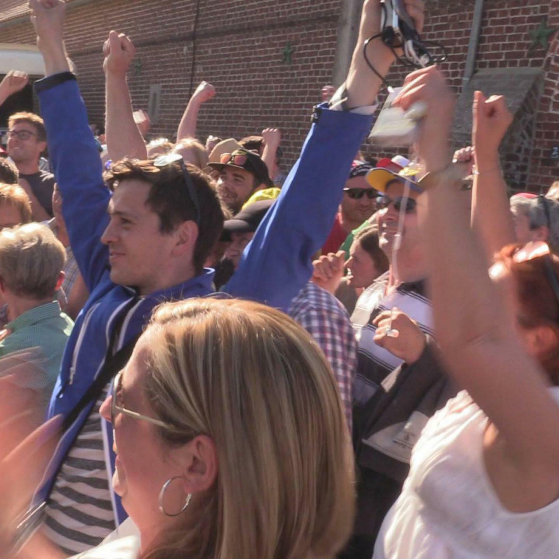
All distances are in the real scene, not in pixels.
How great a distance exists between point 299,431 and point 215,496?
0.54ft

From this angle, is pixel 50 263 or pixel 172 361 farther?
pixel 50 263

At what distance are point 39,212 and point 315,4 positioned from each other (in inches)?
204

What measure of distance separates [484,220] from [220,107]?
9.06 metres

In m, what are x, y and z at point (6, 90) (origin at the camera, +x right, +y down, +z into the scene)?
(-1.71, -1.18, 4.64)

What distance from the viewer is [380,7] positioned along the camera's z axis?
1729mm

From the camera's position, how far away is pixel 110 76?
8.62ft

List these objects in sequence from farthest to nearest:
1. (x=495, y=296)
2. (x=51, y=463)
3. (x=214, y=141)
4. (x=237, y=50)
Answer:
(x=237, y=50), (x=214, y=141), (x=51, y=463), (x=495, y=296)

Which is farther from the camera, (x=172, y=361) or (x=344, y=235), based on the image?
(x=344, y=235)

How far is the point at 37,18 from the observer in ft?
7.84

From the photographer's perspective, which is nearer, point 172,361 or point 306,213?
point 172,361

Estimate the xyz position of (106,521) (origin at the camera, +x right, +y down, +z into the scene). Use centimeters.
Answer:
(-41, 58, 178)

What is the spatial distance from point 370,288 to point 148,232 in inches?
42.3

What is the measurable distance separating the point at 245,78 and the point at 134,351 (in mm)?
9367

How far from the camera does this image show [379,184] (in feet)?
8.28

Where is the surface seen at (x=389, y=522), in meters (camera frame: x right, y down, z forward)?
(0.24, 0.53, 1.62)

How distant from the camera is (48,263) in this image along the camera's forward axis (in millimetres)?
2797

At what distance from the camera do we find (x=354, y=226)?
15.2 ft

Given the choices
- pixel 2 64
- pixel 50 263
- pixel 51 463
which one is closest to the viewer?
pixel 51 463

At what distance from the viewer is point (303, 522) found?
1.16m

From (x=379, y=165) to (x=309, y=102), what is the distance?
6.33 m

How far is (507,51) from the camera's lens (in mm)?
6445

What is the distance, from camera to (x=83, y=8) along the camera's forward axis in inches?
594
